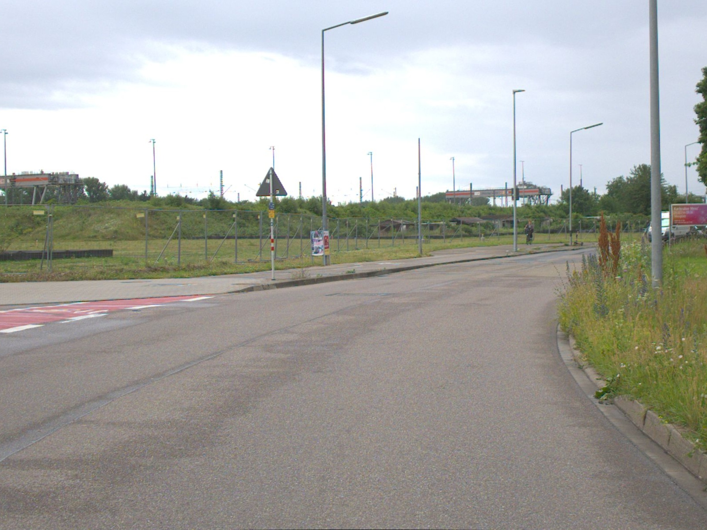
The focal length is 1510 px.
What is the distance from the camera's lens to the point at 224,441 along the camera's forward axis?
10133mm

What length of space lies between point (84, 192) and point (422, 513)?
112ft

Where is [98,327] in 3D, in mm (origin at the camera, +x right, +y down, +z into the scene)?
(-3484, 854, 20687)

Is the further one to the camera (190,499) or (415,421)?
(415,421)

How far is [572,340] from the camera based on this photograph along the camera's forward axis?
18173mm

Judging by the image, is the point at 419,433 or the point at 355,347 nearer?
the point at 419,433

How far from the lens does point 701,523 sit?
7.35 m

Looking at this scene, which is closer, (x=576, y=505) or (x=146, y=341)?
(x=576, y=505)

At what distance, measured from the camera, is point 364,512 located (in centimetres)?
751

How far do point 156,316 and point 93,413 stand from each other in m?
10.9

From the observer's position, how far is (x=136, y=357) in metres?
16.1

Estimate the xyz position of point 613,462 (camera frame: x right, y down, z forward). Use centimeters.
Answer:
(158, 119, 919)

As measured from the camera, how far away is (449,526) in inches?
285

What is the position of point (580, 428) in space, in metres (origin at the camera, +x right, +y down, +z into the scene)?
(1.60, 1.15, 10.67)

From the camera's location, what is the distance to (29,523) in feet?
23.8

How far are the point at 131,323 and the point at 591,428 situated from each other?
11.8 m

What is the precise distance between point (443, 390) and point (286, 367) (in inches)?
99.7

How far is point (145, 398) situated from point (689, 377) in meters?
4.44

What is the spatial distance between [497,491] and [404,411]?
133 inches

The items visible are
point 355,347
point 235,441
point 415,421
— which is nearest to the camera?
point 235,441

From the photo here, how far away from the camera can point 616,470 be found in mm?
9062

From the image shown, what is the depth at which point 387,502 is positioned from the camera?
7.81 m

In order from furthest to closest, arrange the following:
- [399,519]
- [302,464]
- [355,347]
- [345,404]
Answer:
[355,347] > [345,404] > [302,464] > [399,519]
